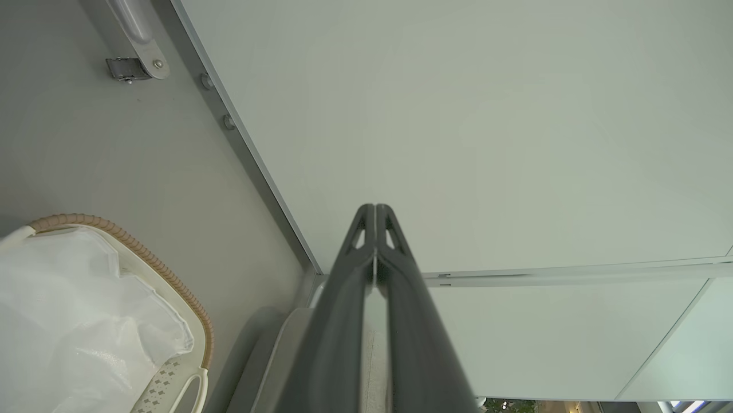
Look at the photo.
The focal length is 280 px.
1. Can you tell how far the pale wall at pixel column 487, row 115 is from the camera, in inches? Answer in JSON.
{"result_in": 21.1}
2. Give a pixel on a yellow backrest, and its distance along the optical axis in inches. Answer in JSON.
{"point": null, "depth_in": null}
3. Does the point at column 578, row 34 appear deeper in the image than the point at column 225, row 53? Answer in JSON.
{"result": false}
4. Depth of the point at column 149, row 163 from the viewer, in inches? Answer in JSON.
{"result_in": 19.2}
